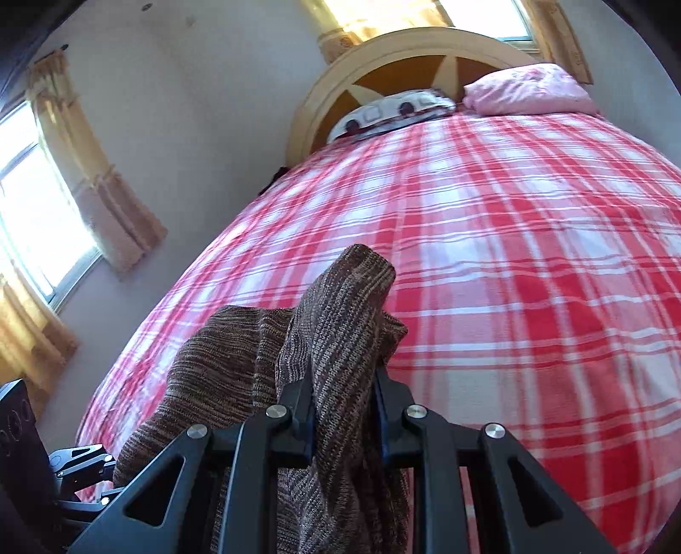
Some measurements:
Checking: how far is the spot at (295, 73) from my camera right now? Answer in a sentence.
The spot at (295, 73) sits about 1236 mm away.

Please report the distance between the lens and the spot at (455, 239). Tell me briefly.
287 mm or so.

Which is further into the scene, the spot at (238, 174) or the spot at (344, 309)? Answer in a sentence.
It's the spot at (238, 174).

